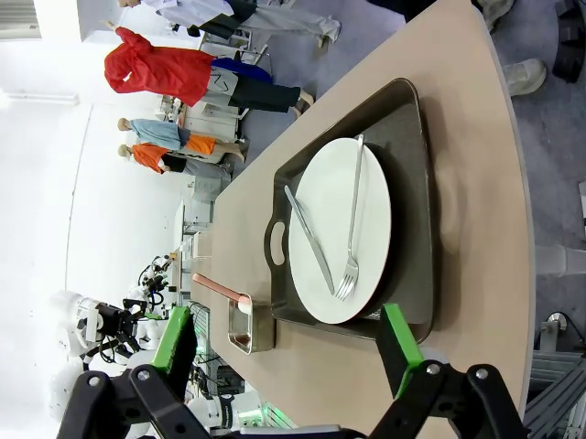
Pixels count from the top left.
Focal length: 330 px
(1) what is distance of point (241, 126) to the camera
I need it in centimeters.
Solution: Around 437.9 cm
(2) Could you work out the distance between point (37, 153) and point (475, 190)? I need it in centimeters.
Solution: Around 482.6 cm
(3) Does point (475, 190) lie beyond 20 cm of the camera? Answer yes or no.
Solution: Yes
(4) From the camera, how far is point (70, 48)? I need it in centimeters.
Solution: Around 244.2 cm
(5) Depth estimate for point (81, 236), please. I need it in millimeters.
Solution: Around 3834 mm
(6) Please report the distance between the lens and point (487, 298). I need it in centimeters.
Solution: Around 25.7 cm
